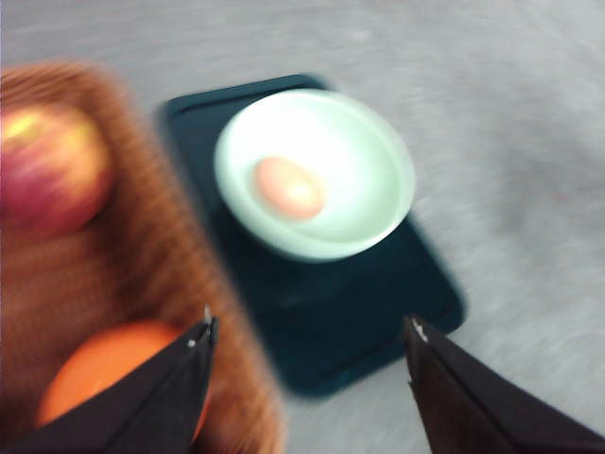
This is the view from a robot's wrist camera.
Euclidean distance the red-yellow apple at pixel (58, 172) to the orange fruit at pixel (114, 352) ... 10.6 cm.
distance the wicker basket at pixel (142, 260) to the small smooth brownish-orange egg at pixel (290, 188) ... 12.2 cm.
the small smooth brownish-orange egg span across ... 6.2 cm.
